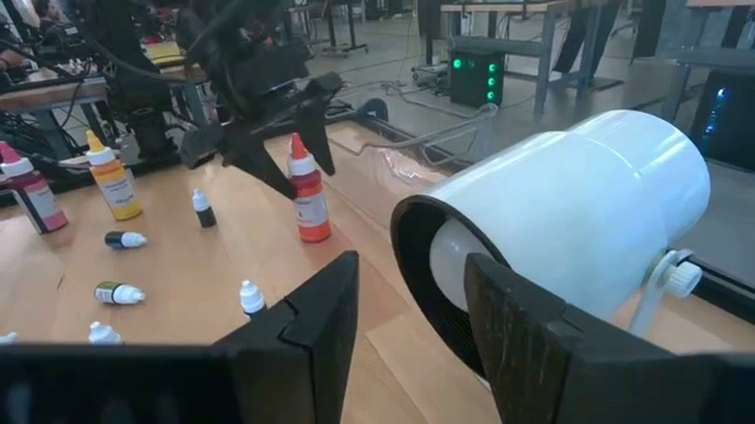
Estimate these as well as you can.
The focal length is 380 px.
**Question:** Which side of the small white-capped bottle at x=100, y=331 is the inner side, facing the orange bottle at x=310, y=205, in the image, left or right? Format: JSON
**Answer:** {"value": "right"}

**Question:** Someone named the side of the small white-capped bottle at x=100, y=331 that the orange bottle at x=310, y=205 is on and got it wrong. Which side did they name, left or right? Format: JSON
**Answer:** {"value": "left"}

